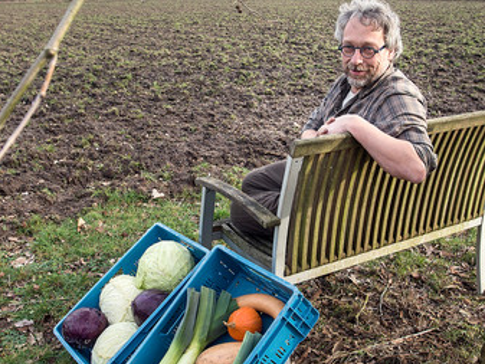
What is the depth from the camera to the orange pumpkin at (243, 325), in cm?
259.4
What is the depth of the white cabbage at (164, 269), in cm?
302.9
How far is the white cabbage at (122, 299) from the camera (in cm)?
302.5
